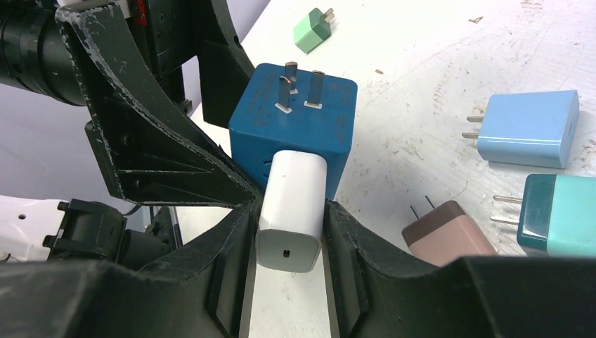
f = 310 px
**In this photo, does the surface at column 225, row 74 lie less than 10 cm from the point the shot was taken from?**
no

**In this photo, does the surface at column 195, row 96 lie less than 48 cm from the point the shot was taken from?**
no

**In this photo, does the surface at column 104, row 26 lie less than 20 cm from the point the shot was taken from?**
yes

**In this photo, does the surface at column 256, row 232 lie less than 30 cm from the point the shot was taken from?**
yes

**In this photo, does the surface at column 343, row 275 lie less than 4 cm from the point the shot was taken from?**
no

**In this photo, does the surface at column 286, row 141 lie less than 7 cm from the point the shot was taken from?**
no

